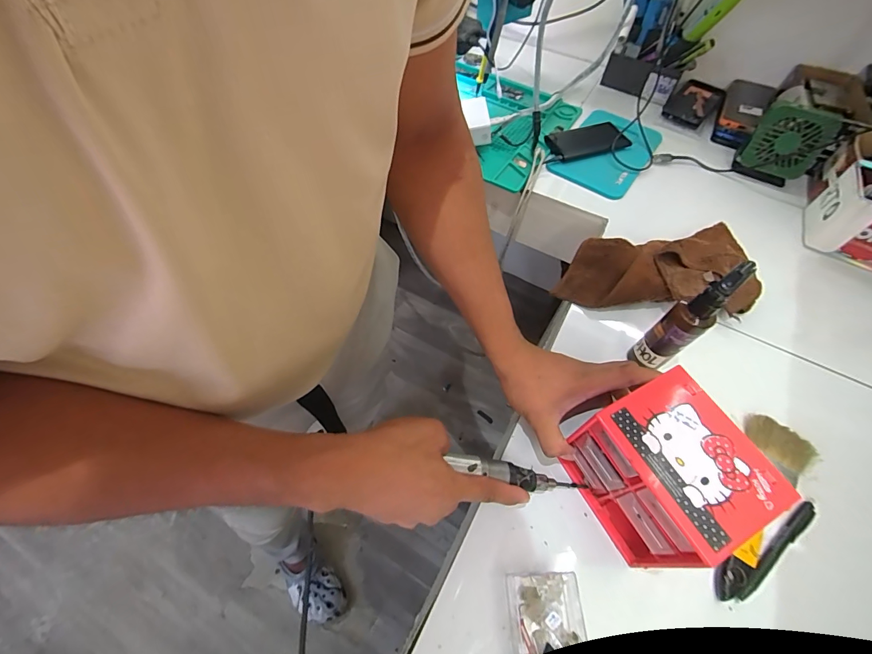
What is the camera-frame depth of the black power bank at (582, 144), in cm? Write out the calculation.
Opposite edges: (549, 152), (627, 137)
Actual size across the view ~ 14.2 cm
Size in pixels = sqrt((627 - 549)**2 + (152 - 137)**2) = 79 px
Focal length ~ 390 px
Distance from the camera = focal length * actual size / size in pixels = 390 * 14.2 / 79 = 70.1 cm
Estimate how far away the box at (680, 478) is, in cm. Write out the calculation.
Opposite edges: (613, 403), (732, 555)
Actual size across the view ~ 17.1 cm
Size in pixels = sqrt((732 - 613)**2 + (555 - 403)**2) = 193 px
Distance from the camera = focal length * actual size / size in pixels = 390 * 17.1 / 193 = 34.6 cm
